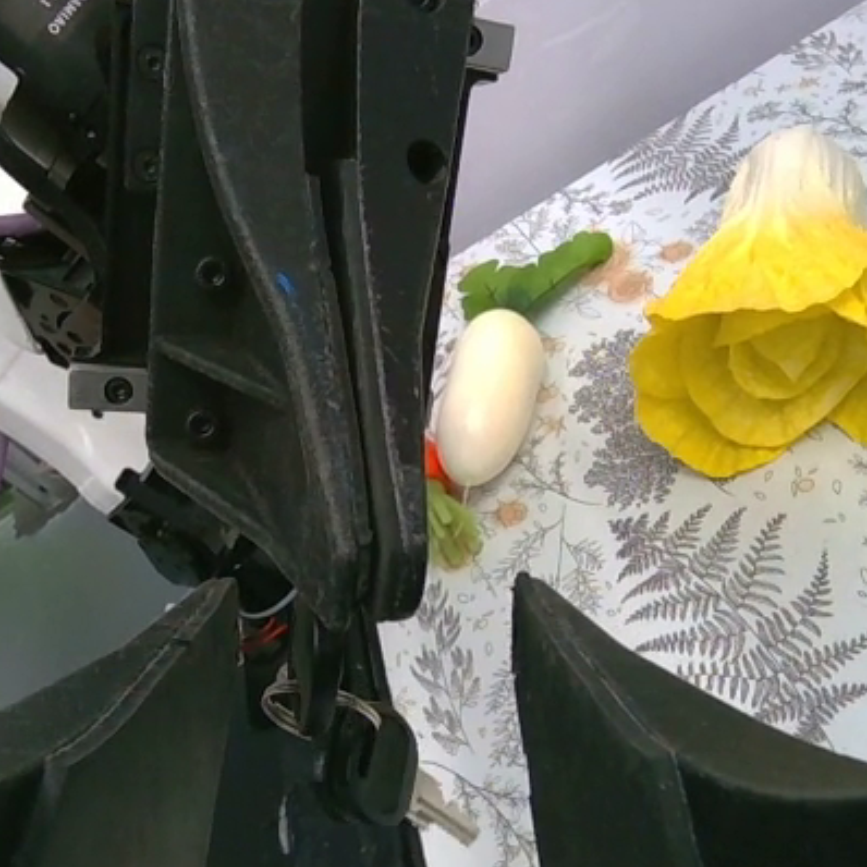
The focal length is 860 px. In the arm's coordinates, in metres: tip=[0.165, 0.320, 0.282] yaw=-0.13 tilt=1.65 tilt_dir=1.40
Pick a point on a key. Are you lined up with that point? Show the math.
Key: pixel (382, 763)
Going straight down, the gripper lands at: (374, 596)
Offset right in the image ≈ -0.008 m
Offset up in the image ≈ -0.021 m
Image right, in the arm's axes = (cos(yaw), sin(yaw)) = (cos(-0.13), sin(-0.13)) = (0.992, -0.130)
Image up, in the arm's axes = (-sin(yaw), cos(yaw)) = (0.130, 0.992)
Move = offset right · image right + offset up · image up = -0.008 · (0.992, -0.130) + (-0.021) · (0.130, 0.992) = (-0.011, -0.020) m
New position = tip + move = (0.165, 0.320) + (-0.011, -0.020) = (0.154, 0.300) m
Distance to move = √((-0.011)² + (-0.020)²) = 0.023 m
Lined up (within 0.02 m)? 0.023 ≥ 0.02, so no
